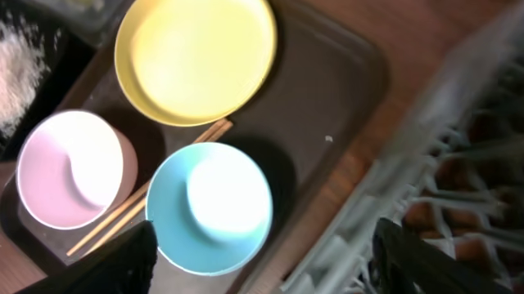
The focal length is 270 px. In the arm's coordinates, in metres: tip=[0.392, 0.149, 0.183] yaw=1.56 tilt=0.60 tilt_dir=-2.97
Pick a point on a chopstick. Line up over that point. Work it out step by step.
Chopstick: at (217, 130)
Going straight down, the gripper lands at: (282, 207)
Gap right in the image ≈ -0.072 m
Gap up in the image ≈ 0.083 m
Image right, in the arm's axes = (cos(yaw), sin(yaw)) = (cos(1.56), sin(1.56)) = (0.011, 1.000)
Image up, in the arm's axes = (-sin(yaw), cos(yaw)) = (-1.000, 0.011)
Move = gap right × image right + gap up × image up = -0.072 × (0.011, 1.000) + 0.083 × (-1.000, 0.011) = (-0.084, -0.071) m
Goal = tip + move = (0.392, 0.149) + (-0.084, -0.071) = (0.308, 0.078) m
Length of the move = √((-0.084)² + (-0.071)²) = 0.110 m
Lined up before moving (within 0.02 m)? 0.110 ≥ 0.02, so no
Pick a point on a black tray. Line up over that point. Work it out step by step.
Black tray: at (303, 118)
Going straight down, the gripper lands at: (282, 207)
Gap right in the image ≈ 0.023 m
Gap up in the image ≈ 0.094 m
Image right, in the arm's axes = (cos(yaw), sin(yaw)) = (cos(1.56), sin(1.56)) = (0.011, 1.000)
Image up, in the arm's axes = (-sin(yaw), cos(yaw)) = (-1.000, 0.011)
Move = gap right × image right + gap up × image up = 0.023 × (0.011, 1.000) + 0.094 × (-1.000, 0.011) = (-0.094, 0.024) m
Goal = tip + move = (0.392, 0.149) + (-0.094, 0.024) = (0.298, 0.173) m
Length of the move = √((-0.094)² + 0.024²) = 0.097 m
Lined up before moving (within 0.02 m)? 0.097 ≥ 0.02, so no
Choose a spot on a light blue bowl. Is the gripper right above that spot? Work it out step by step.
Light blue bowl: at (208, 256)
Going straight down, the gripper lands at: (282, 207)
Gap right in the image ≈ -0.073 m
Gap up in the image ≈ -0.048 m
Image right, in the arm's axes = (cos(yaw), sin(yaw)) = (cos(1.56), sin(1.56)) = (0.011, 1.000)
Image up, in the arm's axes = (-sin(yaw), cos(yaw)) = (-1.000, 0.011)
Move = gap right × image right + gap up × image up = -0.073 × (0.011, 1.000) + (-0.048) × (-1.000, 0.011) = (0.047, -0.074) m
Goal = tip + move = (0.392, 0.149) + (0.047, -0.074) = (0.439, 0.075) m
Length of the move = √(0.047² + (-0.074)²) = 0.088 m
Lined up (within 0.02 m)? 0.088 ≥ 0.02, so no
